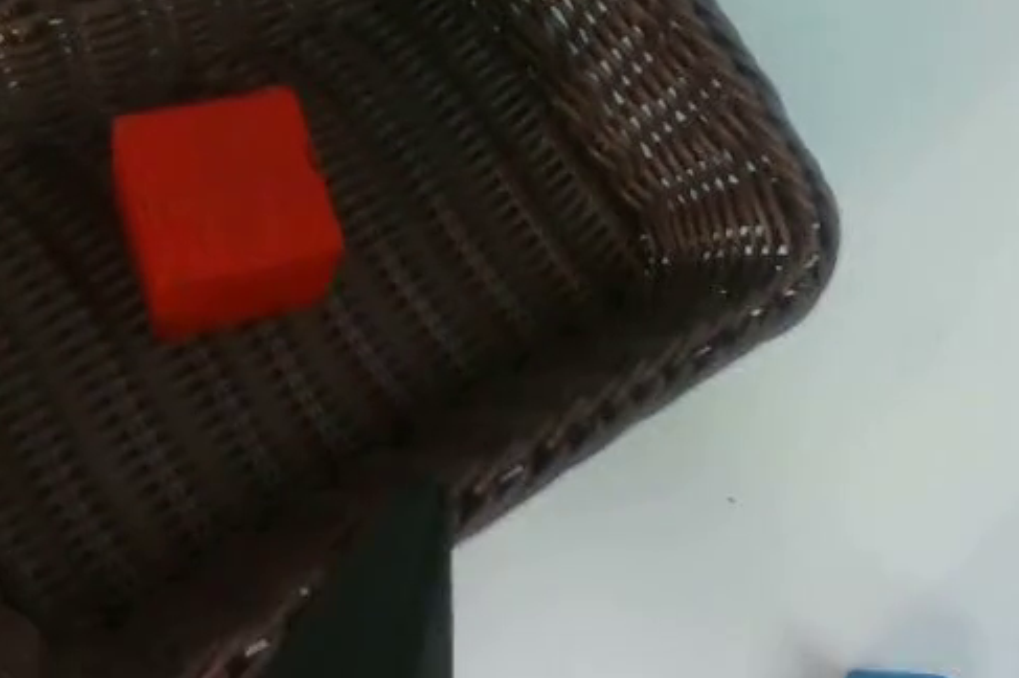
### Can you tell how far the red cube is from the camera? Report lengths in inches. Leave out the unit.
13.0

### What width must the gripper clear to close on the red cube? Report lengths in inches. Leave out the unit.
2.0

